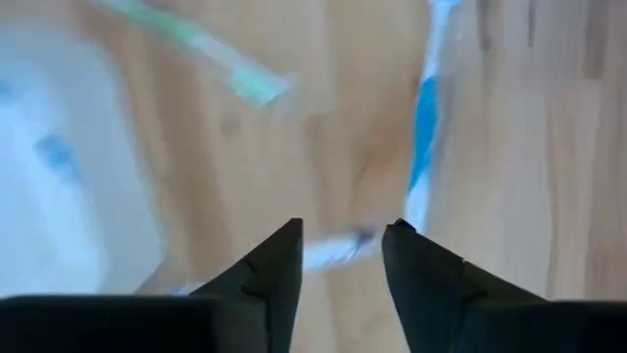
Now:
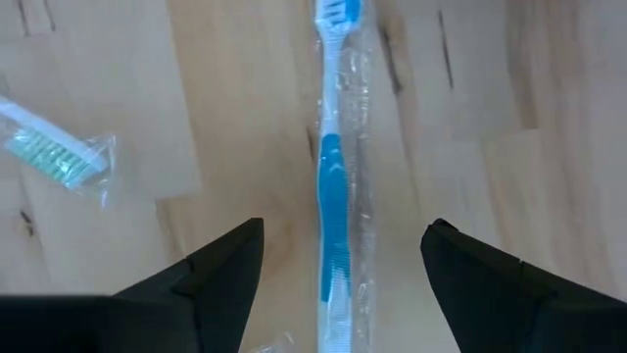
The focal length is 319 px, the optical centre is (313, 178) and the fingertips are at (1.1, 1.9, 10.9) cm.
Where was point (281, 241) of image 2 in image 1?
[385, 152]
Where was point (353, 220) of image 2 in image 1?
[437, 142]
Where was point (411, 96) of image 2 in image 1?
[496, 51]
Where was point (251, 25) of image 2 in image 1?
out of view
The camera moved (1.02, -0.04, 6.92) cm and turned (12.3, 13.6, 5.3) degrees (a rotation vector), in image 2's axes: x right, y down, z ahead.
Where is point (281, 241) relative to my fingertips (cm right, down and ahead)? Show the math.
In image 1: (385, 152)
Lens distortion: small
With the camera's turn undone = (385, 152) rotated by (-12.3, -13.6, -5.3) degrees = (309, 218)
Disparity in x = 309 - 281 = 28 px
Pixels from centre = 309 - 313 = -4 px
Depth = (focal length · move right - pixels from centre · move ahead) / disparity = (319 · 1.02 - (-4) · 6.92) / 28 = (325.38 - (-27.68)) / 28 = 353.06 / 28 = 12.6 cm
Right of the camera = (x - centre x) · depth / focal length = (281 - 313) · 12.6 / 319 = -1.3 cm
Down from the camera = (y - centre y) · depth / focal length = (241 - 178) · 12.6 / 319 = 2.5 cm
Offset = (right, down, depth) - fingertips = (-1.3, 2.5, 12.6) - (1.1, 1.9, 10.9) = (-2.4, 0.6, 1.7) cm
Would the fingertips close on that exact spot? maybe
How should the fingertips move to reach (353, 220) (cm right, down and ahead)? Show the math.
In image 1: (437, 142)
Lens distortion: small
With the camera's turn undone = (437, 142) rotated by (-12.3, -13.6, -5.3) degrees = (355, 204)
Disparity in y = 204 - 220 = -16 px
Pixels from centre = 204 - 178 = 26 px
Depth = (focal length · move down - pixels from centre · move ahead) / disparity = (319 · (-0.04) - 26 · 6.92) / (-16) = (-12.76 - 179.92) / (-16) = -192.68 / (-16) = 12.0 cm
Right of the camera = (x - centre x) · depth / focal length = (353 - 313) · 12.0 / 319 = 1.5 cm
Down from the camera = (y - centre y) · depth / focal length = (220 - 178) · 12.0 / 319 = 1.6 cm
Offset = (right, down, depth) - fingertips = (1.5, 1.6, 12.0) - (1.1, 1.9, 10.9) = (0.4, -0.3, 1.1) cm
Would the fingertips close on that exact spot? maybe
